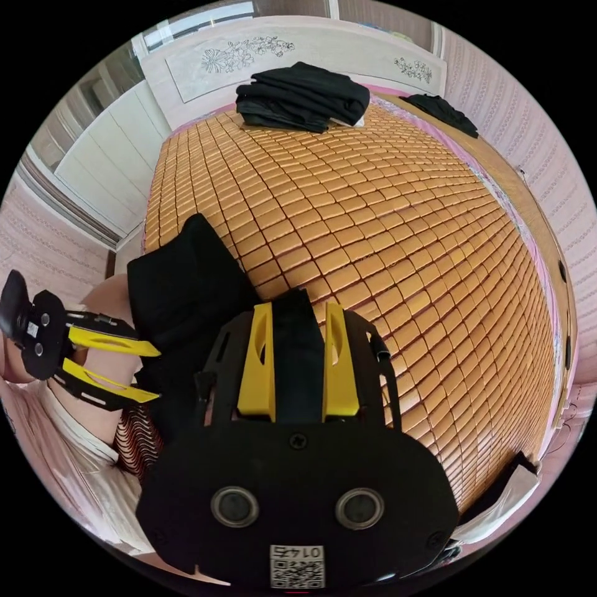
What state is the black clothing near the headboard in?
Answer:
Folded and stacked in a pile
What distance separates the spot at pixel (411,322) from the camera?
Answer:
17.2 cm
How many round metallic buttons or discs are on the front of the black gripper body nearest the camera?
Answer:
There are two round metallic discs on it.
Where along the depth axis is the bed located at (398,217), counting from the camera?
Answer:
20.2 cm
What distance separates the spot at pixel (201,270) from the bed located at (398,217)?
Answer:
26.7 cm
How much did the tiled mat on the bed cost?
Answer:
Can't tell from the photo
how about the spot at pixel (158,316), is it farther than 28 cm from the camera
Answer:
no
